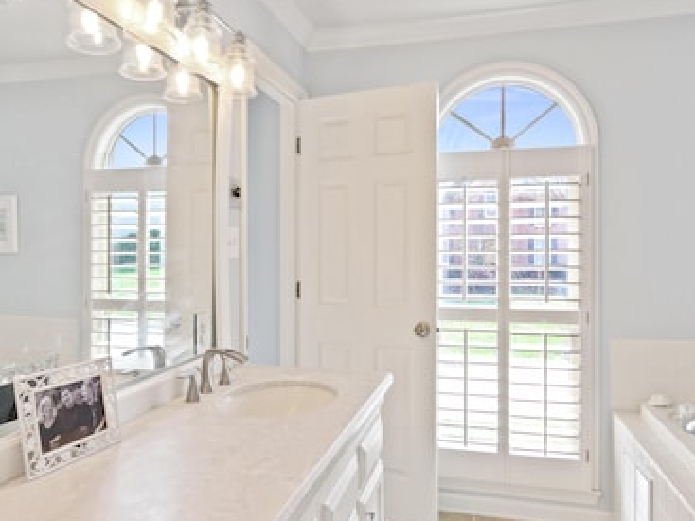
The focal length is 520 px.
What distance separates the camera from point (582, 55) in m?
2.43

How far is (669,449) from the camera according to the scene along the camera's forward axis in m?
1.97

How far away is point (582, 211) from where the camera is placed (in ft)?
7.99

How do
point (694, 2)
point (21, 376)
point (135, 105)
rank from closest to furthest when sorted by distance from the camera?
point (21, 376)
point (135, 105)
point (694, 2)

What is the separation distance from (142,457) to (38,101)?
0.81 metres

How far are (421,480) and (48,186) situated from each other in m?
1.97

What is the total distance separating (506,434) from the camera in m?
2.59

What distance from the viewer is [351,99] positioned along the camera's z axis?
242 cm

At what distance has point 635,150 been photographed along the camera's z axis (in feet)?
7.85

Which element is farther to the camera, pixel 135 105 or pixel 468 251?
pixel 468 251

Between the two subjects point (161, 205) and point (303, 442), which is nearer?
point (303, 442)

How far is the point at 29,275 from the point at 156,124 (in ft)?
1.84

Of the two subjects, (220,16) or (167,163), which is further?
(220,16)

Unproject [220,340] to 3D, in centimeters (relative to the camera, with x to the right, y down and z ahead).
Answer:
(-45, 28, 187)

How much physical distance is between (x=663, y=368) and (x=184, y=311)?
7.00 ft

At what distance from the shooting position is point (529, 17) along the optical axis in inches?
95.6

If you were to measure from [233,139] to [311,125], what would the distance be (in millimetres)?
590

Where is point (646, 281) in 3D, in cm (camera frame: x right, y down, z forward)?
(140, 9, 242)

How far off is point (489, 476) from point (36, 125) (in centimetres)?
244

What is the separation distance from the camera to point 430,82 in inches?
96.9

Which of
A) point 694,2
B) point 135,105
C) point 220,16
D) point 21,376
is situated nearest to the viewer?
point 21,376

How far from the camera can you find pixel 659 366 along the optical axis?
94.8 inches

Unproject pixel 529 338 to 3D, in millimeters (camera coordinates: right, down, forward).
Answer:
(882, 369, 2533)
